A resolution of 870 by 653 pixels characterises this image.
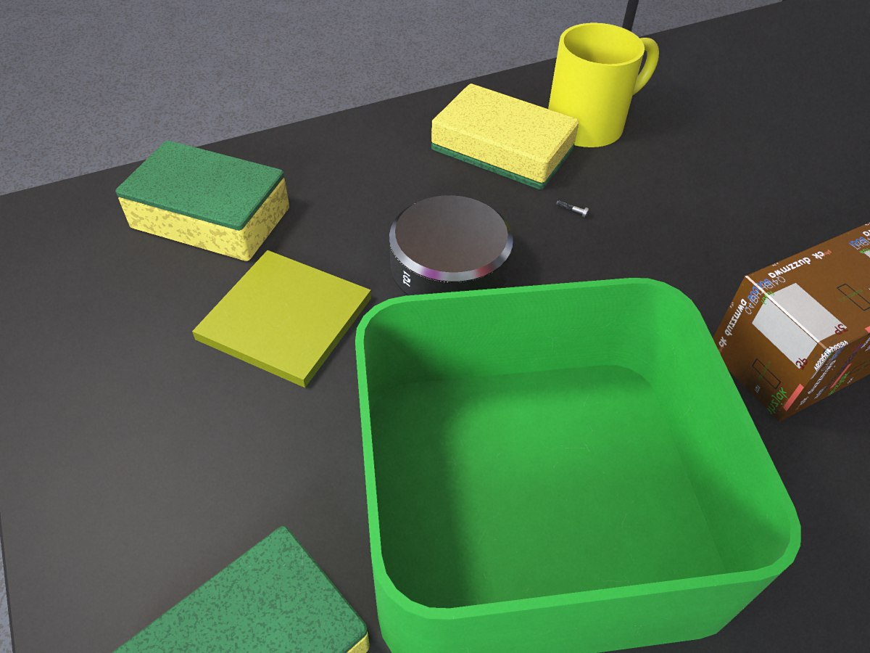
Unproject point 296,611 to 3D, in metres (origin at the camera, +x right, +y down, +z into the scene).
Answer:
(-0.063, 0.131, 0.327)

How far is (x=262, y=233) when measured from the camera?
0.516m

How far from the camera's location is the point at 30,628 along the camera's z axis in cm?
34.8

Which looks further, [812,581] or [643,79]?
[643,79]

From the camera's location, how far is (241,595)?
33.1 cm

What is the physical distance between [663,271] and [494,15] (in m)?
1.835

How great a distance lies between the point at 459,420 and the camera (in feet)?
1.400

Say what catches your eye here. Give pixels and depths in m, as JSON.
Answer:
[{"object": "sponge", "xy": [204, 199], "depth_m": 0.499}, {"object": "bin", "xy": [560, 471], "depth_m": 0.406}]

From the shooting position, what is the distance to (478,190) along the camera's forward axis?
0.569m

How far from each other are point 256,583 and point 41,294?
27.8cm

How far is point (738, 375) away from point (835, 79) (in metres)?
0.410

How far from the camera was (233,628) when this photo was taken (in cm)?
32.1

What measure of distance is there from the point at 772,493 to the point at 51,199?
53.2cm

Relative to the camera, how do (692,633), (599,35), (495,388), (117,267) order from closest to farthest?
1. (692,633)
2. (495,388)
3. (117,267)
4. (599,35)

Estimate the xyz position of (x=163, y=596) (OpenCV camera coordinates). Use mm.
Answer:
(-137, 136, 359)

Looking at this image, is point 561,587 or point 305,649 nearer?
point 305,649

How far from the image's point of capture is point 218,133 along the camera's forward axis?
67.43 inches

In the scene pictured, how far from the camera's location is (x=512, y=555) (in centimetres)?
37.4
